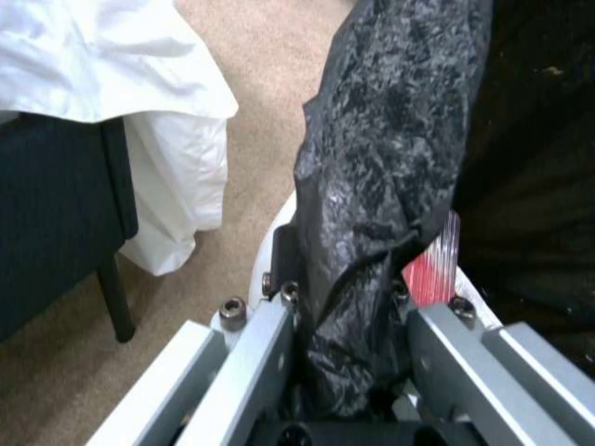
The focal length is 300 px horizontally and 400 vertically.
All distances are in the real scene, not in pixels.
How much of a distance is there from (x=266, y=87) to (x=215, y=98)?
0.66 m

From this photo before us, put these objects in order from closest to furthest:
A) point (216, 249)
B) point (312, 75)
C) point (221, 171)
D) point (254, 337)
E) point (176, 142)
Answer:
point (254, 337) < point (176, 142) < point (221, 171) < point (216, 249) < point (312, 75)

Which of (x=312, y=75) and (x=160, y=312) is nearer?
(x=160, y=312)

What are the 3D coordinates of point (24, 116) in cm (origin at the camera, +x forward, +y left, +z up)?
(19.0, 17.1, 5.0)

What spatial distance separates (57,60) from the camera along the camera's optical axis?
175 mm

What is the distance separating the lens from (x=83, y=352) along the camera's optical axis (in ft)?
1.41

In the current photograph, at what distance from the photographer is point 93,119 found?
209mm

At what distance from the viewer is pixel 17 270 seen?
0.775 ft

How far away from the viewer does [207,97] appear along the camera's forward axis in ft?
0.83

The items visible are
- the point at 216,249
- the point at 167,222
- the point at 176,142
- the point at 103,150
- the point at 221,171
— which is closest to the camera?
the point at 103,150

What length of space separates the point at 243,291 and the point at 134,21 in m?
0.40

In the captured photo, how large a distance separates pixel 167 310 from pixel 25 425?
0.622 feet

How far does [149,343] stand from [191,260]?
0.13 m

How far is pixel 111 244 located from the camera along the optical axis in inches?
12.23

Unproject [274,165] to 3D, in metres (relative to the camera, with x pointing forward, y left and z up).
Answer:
(0.727, 0.056, 0.102)

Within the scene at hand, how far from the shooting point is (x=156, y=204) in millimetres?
411

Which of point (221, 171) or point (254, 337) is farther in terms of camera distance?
point (221, 171)

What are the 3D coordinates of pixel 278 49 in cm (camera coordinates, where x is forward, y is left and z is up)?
(101.4, 6.3, 43.2)

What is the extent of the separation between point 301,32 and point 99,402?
40.84 inches

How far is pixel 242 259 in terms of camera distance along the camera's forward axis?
22.73 inches

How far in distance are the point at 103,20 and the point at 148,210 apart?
0.26 metres

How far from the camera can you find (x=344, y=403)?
0.08m

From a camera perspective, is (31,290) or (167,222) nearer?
(31,290)
